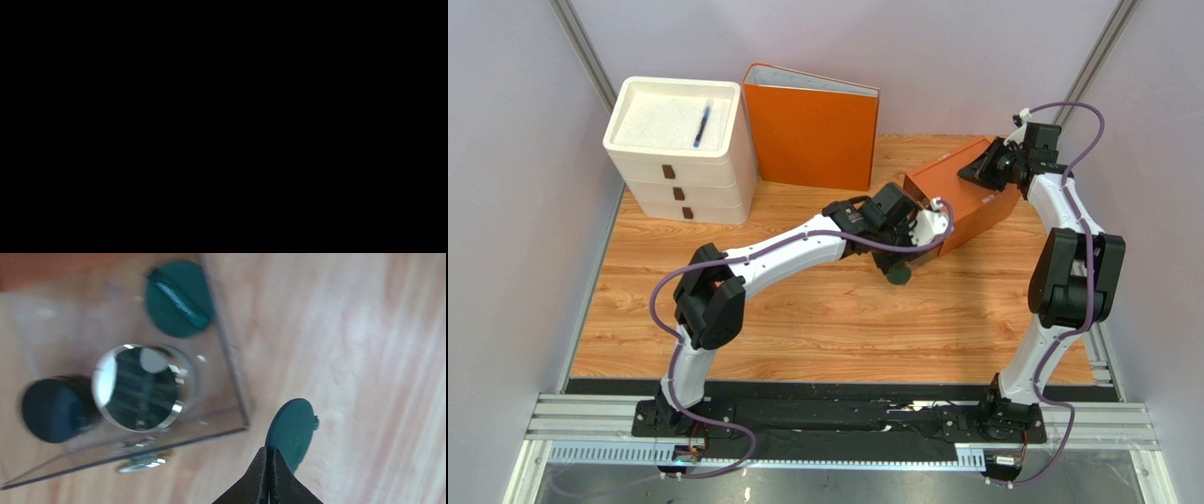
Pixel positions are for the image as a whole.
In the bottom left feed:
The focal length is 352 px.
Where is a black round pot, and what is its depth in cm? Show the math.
Position in the image: (55, 409)
Endpoints: (48, 378), (68, 439)
Size in the image = sqrt((68 - 48)**2 + (439 - 378)**2) = 64 px
Real size ~ 4.3 cm
Depth = focal length * real size / size in the image = 352 * 4.3 / 64 = 23.6 cm
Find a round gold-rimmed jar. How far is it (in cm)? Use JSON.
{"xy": [141, 387], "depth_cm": 21.4}
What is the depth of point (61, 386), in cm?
23.2
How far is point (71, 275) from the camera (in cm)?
25.6
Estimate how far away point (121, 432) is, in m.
0.274
